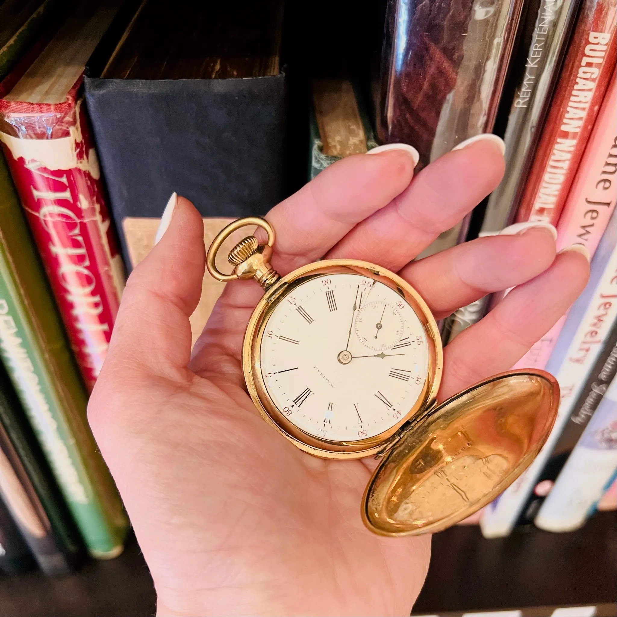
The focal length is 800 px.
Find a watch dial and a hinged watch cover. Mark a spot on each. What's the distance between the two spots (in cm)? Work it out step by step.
Watch dial: pixel (344, 356), depth ≈ 19.7 cm
Hinged watch cover: pixel (462, 453), depth ≈ 19.2 cm
Difference across the image ≈ 3.7 cm
Depth difference = 19.7 - 19.2 = 0.5 cm
Total distance = sqrt(difference across the image^2 + depth difference^2) = sqrt(3.7^2 + 0.5^2) = 3.7 cm
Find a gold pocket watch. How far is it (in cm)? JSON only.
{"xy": [382, 387], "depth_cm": 19.9}
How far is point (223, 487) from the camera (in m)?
0.18
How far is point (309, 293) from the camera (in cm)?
19.6
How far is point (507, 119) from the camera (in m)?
0.18
